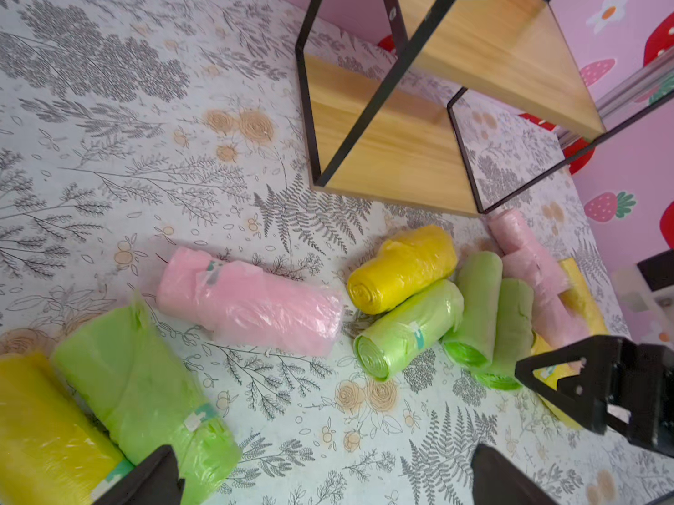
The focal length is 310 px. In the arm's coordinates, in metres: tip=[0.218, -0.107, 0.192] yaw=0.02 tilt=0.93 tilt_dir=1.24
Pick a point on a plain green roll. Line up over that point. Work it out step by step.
Plain green roll: at (412, 326)
Spot straight below the gripper: (236, 432)
Error right in the image: about 0.155 m
Error up in the image: about 0.088 m
Image right, in the arm's axes = (cos(yaw), sin(yaw)) = (cos(0.02), sin(0.02)) = (1.000, 0.020)
Image up, in the arm's axes = (-sin(yaw), cos(yaw)) = (-0.020, 1.000)
Move = error right * image right + error up * image up = 0.155 * (1.000, 0.020) + 0.088 * (-0.020, 1.000) = (0.153, 0.091) m
Goal = tip + move = (0.218, -0.107) + (0.153, 0.091) = (0.371, -0.016) m
Length of the move = sqrt(0.153^2 + 0.091^2) = 0.178 m
Lined up before the move (within 0.02 m)? 0.178 >= 0.02, so no
